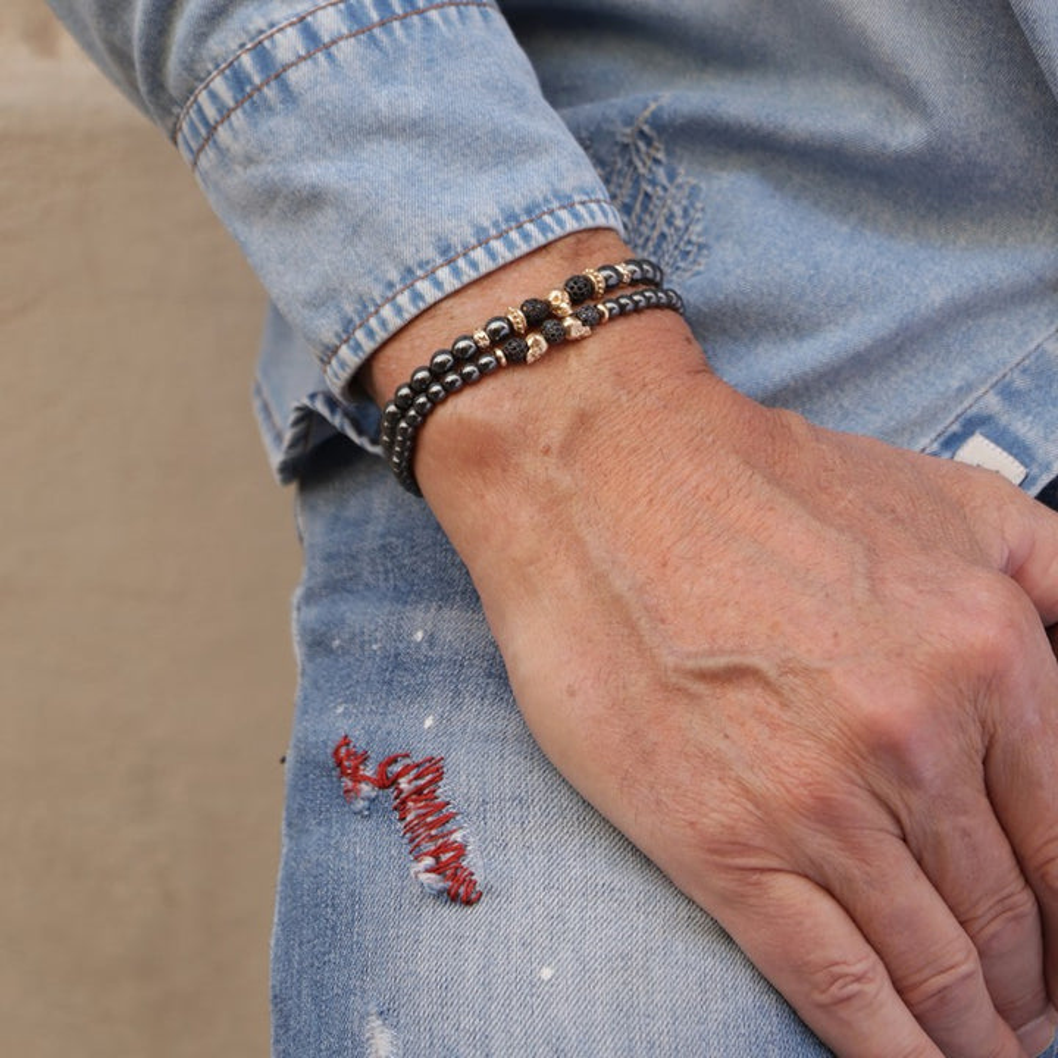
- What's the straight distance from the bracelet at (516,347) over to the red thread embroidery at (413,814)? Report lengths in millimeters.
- 99 mm
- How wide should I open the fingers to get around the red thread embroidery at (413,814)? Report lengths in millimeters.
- 13 mm
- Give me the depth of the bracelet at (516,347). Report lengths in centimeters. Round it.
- 35 cm
